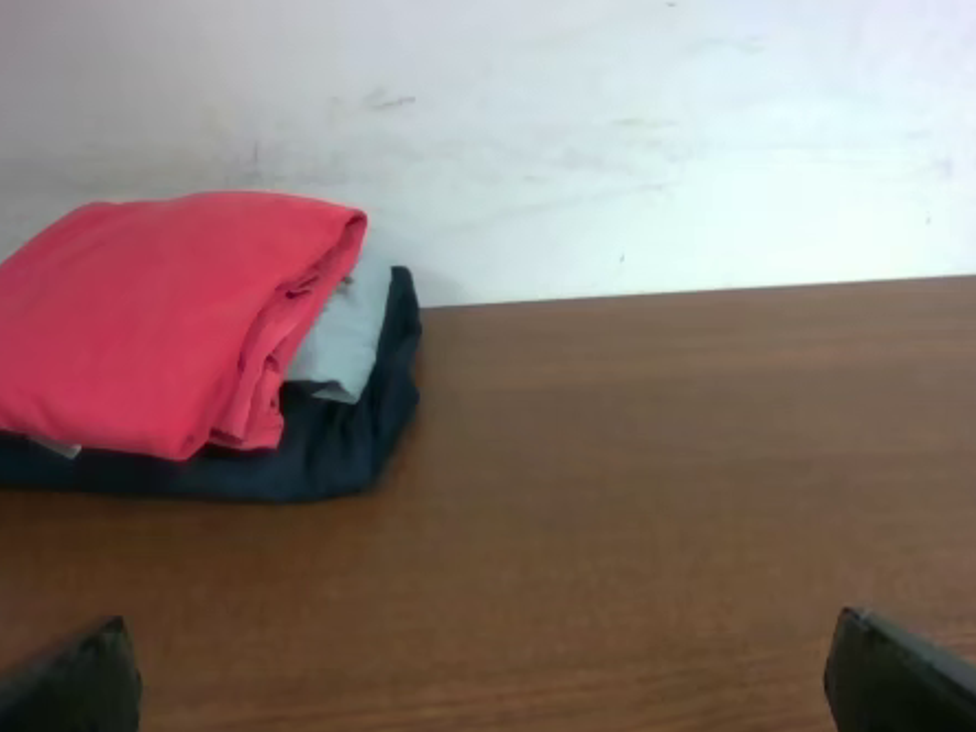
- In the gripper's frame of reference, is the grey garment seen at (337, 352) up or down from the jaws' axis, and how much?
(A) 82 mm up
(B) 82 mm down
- B
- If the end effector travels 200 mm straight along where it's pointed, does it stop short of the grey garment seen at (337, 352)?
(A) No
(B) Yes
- B
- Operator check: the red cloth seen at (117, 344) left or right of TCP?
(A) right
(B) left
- B
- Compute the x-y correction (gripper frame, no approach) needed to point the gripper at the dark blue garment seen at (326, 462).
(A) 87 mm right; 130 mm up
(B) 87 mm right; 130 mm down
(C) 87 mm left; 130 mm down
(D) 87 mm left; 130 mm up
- C
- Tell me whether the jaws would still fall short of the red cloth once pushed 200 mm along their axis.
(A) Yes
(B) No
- A
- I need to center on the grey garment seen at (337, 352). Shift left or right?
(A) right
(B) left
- B
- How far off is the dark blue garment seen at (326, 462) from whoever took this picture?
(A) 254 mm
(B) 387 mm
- B
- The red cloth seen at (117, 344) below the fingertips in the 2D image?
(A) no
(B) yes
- A
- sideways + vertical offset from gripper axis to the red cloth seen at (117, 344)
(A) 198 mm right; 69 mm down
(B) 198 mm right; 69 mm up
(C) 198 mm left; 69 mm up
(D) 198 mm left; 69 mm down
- D
